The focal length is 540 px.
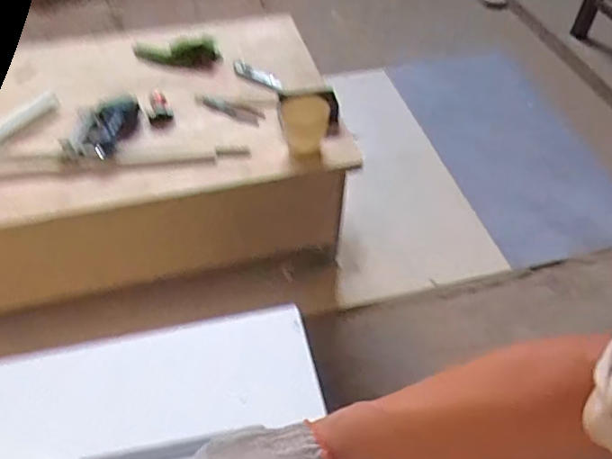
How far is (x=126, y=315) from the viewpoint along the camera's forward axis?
1694 mm

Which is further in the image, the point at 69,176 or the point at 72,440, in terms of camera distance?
the point at 69,176

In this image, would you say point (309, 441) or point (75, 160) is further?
point (75, 160)

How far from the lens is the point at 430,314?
1748mm

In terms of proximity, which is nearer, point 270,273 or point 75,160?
point 75,160

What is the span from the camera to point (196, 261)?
1.66 m

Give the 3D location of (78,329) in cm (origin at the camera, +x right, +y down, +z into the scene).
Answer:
(-70.5, 31.1, 166.1)

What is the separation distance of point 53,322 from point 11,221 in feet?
1.11

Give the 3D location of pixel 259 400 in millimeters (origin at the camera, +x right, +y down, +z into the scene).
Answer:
(-88, 322, 1012)

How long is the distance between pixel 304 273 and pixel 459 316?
0.53m

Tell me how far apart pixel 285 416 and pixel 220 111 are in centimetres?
96.0

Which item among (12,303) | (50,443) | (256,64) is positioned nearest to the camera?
(50,443)

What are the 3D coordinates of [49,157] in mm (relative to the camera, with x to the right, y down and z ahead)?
(-681, -190, 1424)

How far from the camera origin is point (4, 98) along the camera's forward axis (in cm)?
164.5

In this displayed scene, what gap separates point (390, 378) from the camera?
1.66 metres

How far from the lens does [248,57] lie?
176.4cm

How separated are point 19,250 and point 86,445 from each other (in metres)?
0.77

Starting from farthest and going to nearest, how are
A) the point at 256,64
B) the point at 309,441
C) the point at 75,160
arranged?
the point at 256,64 → the point at 75,160 → the point at 309,441

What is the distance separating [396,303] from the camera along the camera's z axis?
173.7cm

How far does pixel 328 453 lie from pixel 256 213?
1.17 metres

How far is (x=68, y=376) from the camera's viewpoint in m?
1.00

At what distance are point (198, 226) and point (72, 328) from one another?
0.52 m

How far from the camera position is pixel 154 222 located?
5.109 ft
